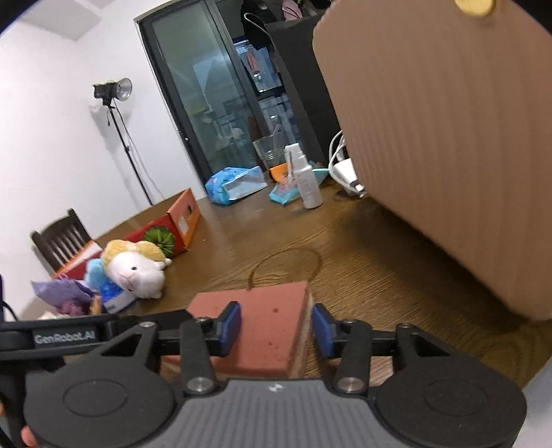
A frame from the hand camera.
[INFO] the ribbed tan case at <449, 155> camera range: 11.4 centimeters
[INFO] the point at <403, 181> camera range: 18.7 centimeters
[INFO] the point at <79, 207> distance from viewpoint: 119.1 centimeters
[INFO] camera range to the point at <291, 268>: 24.7 centimeters
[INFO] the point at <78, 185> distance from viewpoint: 122.1 centimeters
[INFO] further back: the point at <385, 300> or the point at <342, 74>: the point at <342, 74>
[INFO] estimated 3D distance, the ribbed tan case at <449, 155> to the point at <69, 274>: 56.2 centimeters
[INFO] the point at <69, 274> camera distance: 36.8 centimeters
